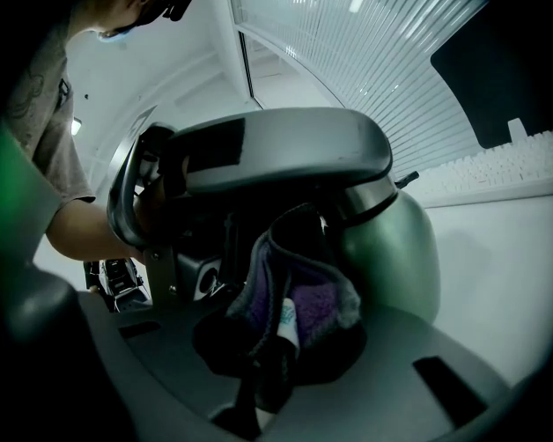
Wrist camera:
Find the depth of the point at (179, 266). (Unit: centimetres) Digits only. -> 7.4
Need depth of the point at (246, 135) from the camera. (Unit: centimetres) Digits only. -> 4.3
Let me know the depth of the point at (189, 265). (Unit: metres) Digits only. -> 0.075
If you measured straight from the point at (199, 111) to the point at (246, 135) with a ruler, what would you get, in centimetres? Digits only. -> 249.6
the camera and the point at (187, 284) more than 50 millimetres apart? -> yes
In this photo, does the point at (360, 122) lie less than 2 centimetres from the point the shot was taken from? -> no
